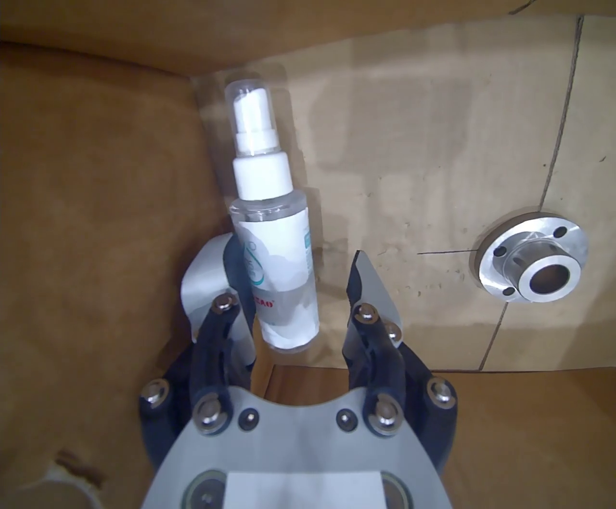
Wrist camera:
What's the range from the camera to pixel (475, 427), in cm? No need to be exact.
15cm
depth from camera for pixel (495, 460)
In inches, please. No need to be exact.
5in
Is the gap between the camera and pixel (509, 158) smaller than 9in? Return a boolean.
true
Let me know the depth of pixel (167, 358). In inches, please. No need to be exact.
4in
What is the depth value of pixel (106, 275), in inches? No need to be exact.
3in
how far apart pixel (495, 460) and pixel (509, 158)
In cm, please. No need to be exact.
18cm
